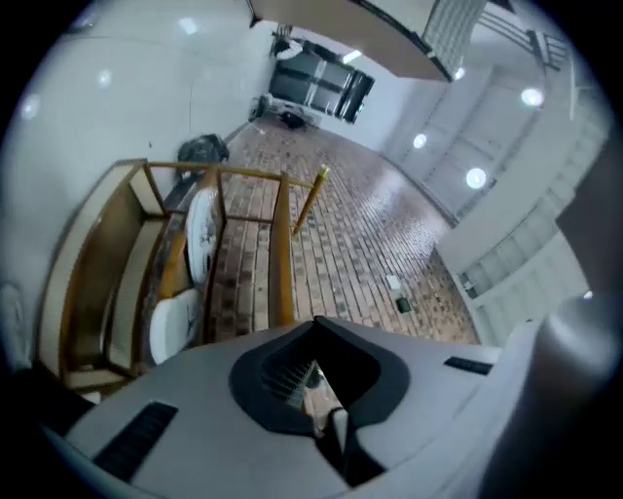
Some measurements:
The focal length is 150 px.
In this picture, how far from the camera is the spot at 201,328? The spot at 201,328 sits about 0.38 m away.
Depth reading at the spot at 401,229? 1.38 m or so.
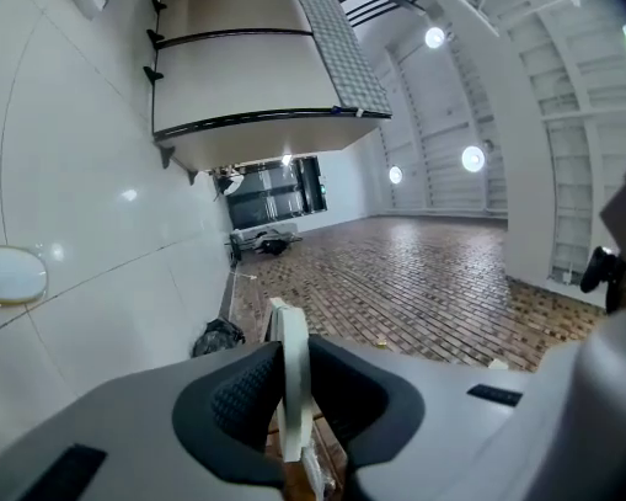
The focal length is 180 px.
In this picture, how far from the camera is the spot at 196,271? The spot at 196,271 sits about 1.29 m away.
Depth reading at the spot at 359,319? 1.31 m or so.
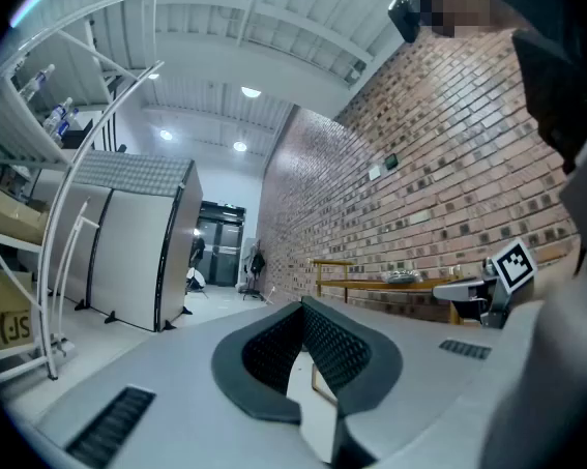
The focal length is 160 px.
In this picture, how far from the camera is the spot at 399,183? The spot at 399,183 sits about 0.82 m away.
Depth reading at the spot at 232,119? 4.70 m or so.
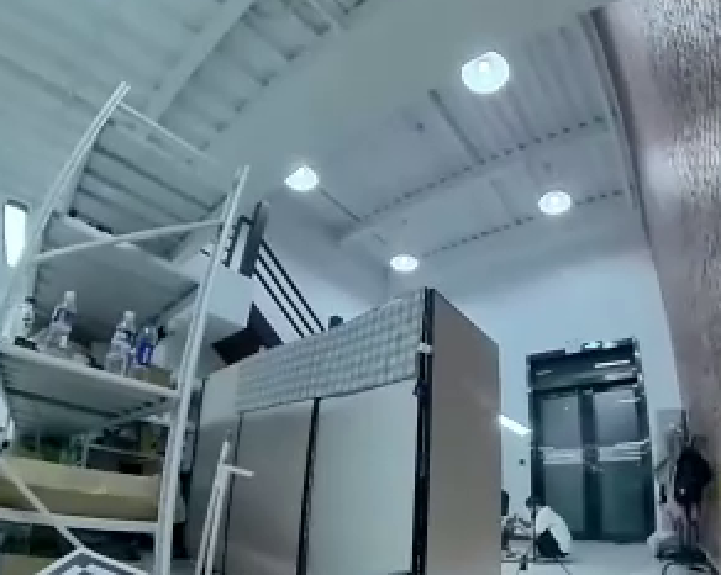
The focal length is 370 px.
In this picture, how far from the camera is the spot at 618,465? The spot at 618,465 sits about 4.08 m away.
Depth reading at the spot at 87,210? 1.64 m or so.
